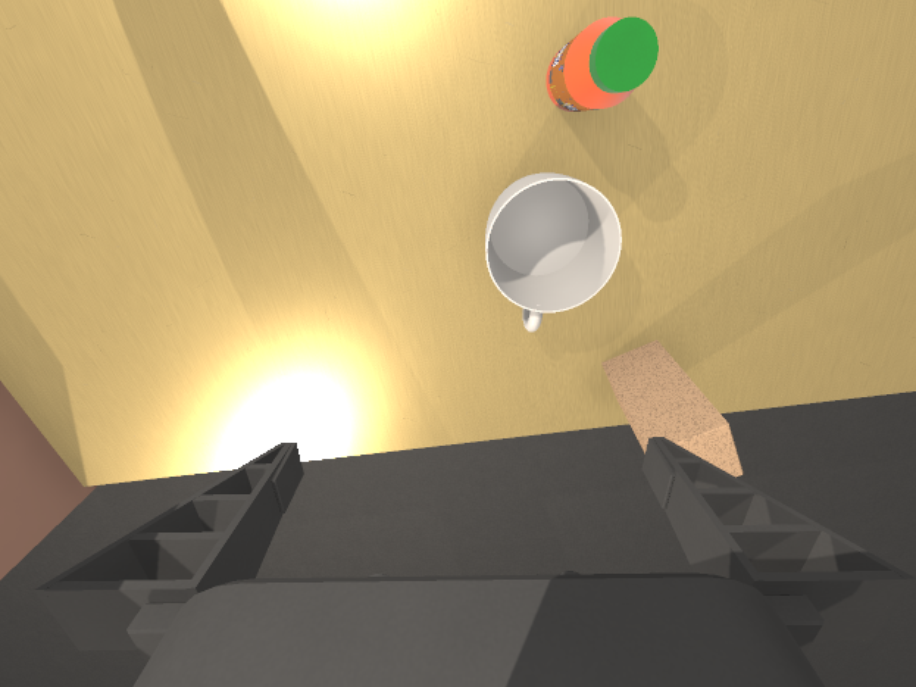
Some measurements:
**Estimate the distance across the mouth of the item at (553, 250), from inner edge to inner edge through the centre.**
~3.5 inches

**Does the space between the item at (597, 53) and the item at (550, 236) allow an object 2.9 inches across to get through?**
no

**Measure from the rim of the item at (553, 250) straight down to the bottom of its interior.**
~2.8 inches

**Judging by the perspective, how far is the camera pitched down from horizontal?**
~63 degrees

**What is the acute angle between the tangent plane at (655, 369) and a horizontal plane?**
~90 degrees

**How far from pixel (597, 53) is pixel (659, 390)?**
~9.7 inches

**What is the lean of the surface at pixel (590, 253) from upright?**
~5 degrees

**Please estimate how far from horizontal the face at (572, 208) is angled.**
~0 degrees

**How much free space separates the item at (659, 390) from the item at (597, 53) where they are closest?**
~8.3 inches

